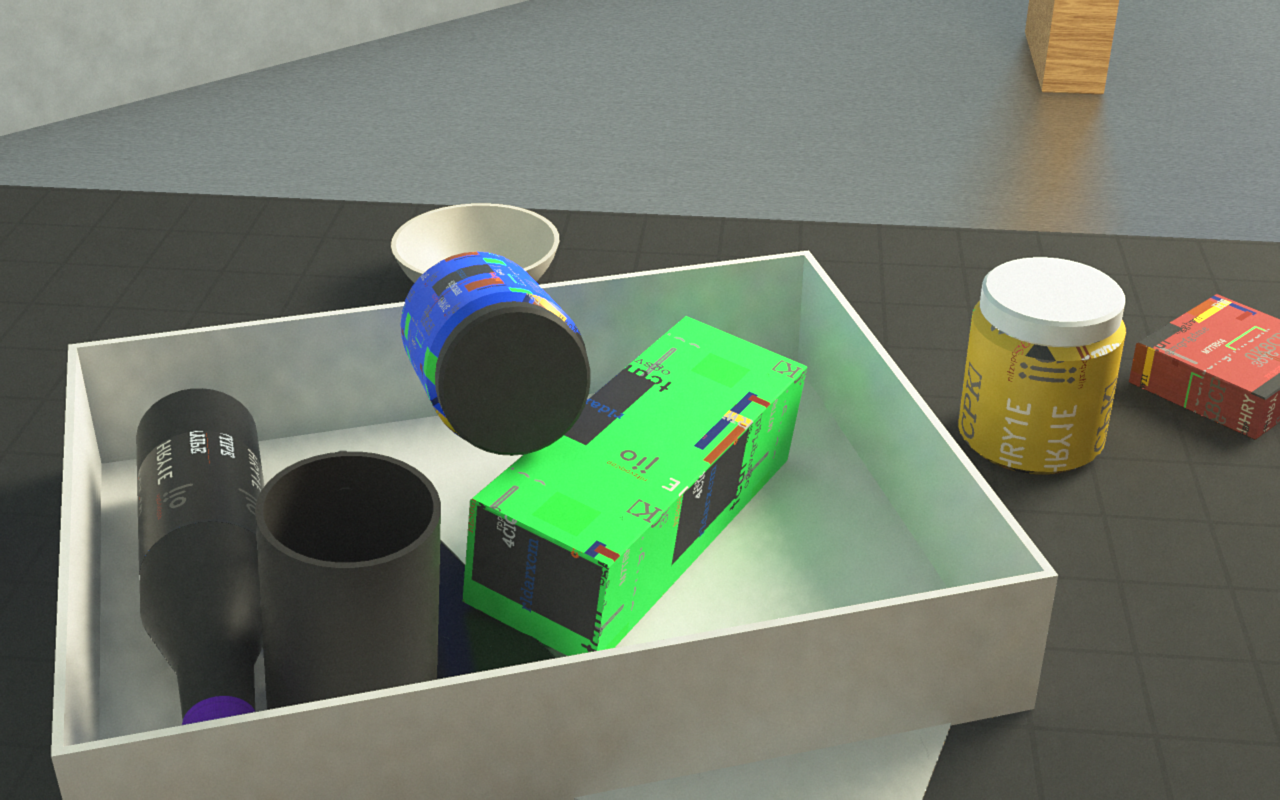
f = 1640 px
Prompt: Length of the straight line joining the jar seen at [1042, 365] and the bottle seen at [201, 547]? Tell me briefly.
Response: Around 419 mm, point to point.

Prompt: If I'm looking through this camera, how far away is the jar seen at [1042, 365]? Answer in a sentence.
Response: It's roughly 829 mm from the lens.

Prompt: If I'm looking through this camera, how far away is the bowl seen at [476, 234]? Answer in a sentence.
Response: I'd estimate 1066 mm.

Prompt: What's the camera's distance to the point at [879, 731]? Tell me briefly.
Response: Roughly 703 mm from the viewpoint.

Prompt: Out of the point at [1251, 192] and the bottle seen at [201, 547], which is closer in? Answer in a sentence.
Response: The bottle seen at [201, 547] is nearer the lens.

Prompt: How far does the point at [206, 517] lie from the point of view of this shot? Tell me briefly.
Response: Depth: 733 mm.

